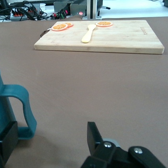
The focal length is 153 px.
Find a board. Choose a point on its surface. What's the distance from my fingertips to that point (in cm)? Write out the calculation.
Where the fingertips would meet: at (52, 133), depth ≈ 16.4 cm
Board: at (103, 37), depth ≈ 43.2 cm
Forward = object depth − fingertip depth = 43.2 − 16.4 = 26.8 cm
Right of the fingertips ≈ 13.0 cm
Down from the fingertips ≈ -17.0 cm
Straight-line distance = √(forward² + right² + down²) = √(26.8² + 13.0² + (-17.0)²) = 34.3 cm
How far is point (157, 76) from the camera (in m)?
0.290
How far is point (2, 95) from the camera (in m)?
0.149
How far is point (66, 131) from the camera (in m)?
0.207
